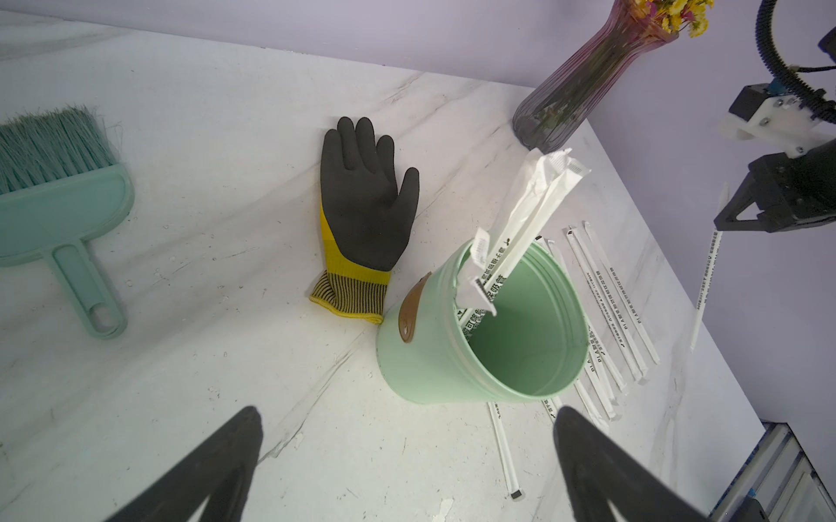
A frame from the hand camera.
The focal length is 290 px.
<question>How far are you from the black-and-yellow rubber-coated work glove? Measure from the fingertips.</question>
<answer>10.2 inches</answer>
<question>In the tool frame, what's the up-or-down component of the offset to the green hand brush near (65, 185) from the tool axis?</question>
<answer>1.1 inches up</answer>
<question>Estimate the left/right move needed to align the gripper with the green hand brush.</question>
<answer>11.1 inches left</answer>
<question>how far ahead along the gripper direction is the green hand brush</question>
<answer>6.9 inches</answer>
